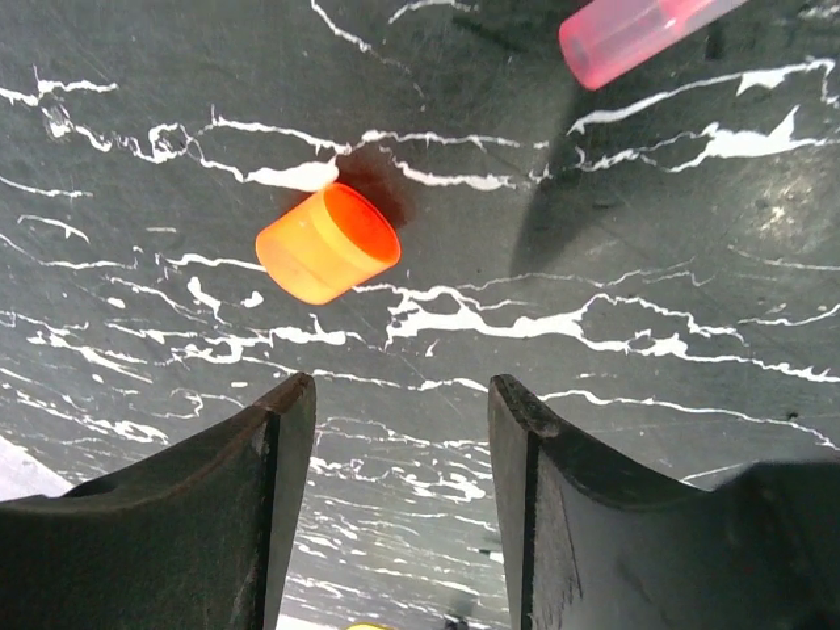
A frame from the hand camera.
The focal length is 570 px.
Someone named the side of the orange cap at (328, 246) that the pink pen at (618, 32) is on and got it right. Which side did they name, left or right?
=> Right
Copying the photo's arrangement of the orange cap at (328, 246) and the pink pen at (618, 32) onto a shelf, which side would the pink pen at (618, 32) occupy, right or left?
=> Right
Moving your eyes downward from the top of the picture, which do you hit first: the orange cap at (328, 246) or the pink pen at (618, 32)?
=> The pink pen
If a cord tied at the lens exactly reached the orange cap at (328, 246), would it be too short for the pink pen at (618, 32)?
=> No
